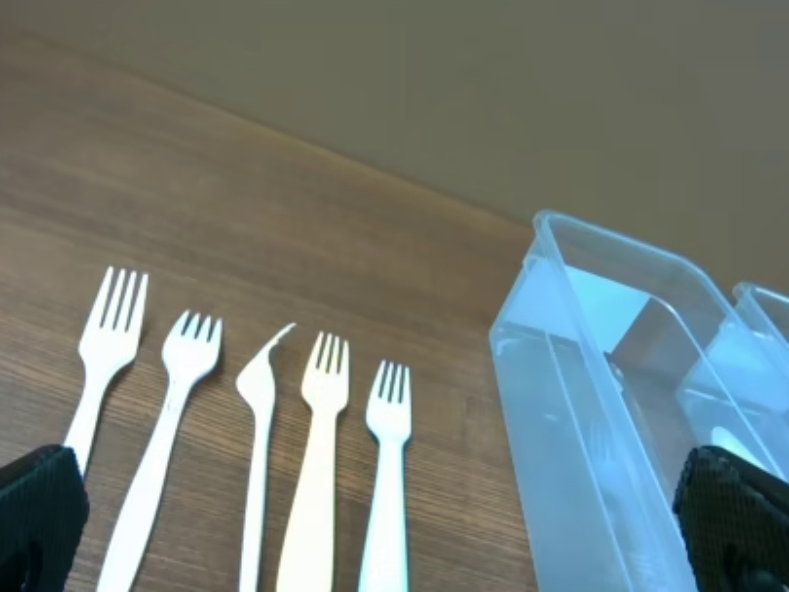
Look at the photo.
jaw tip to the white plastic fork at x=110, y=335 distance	26.8 cm
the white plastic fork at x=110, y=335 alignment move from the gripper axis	left 14.2 cm; down 10.8 cm
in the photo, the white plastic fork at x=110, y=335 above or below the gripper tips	above
